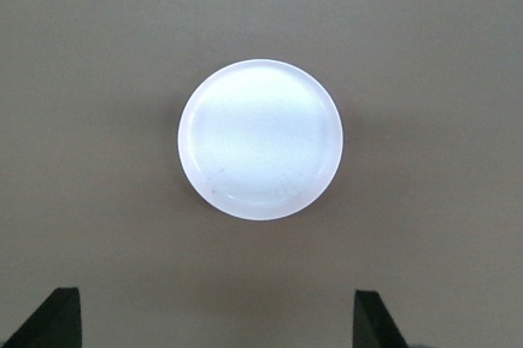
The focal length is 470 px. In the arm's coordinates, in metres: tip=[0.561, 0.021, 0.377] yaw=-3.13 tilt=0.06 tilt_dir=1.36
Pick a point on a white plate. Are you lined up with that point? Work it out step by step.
White plate: pixel (262, 133)
Going straight down, the gripper lands at: (244, 127)
Gap right in the picture ~ 0.020 m
Gap up in the picture ~ -0.006 m
Picture right, in the arm's axes = (cos(yaw), sin(yaw)) = (cos(-3.13), sin(-3.13)) = (-1.000, -0.012)
Picture up, in the arm's axes = (-sin(yaw), cos(yaw)) = (0.012, -1.000)
Move = gap right * picture right + gap up * picture up = 0.020 * (-1.000, -0.012) + (-0.006) * (0.012, -1.000) = (-0.020, 0.006) m
Goal = tip + move = (0.561, 0.021) + (-0.020, 0.006) = (0.541, 0.027) m
Distance to move = sqrt((-0.020)**2 + 0.006**2) = 0.021 m
Lined up (within 0.02 m)? 0.021 >= 0.02, so no
